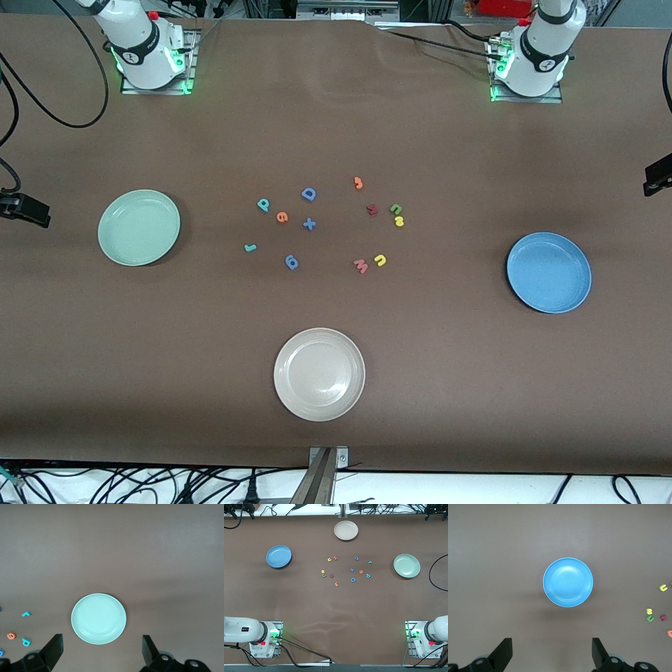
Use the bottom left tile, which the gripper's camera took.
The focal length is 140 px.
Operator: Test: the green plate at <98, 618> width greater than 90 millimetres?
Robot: Yes.
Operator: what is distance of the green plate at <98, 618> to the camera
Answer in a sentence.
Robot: In camera coordinates, the green plate at <98, 618> has a depth of 0.509 metres.
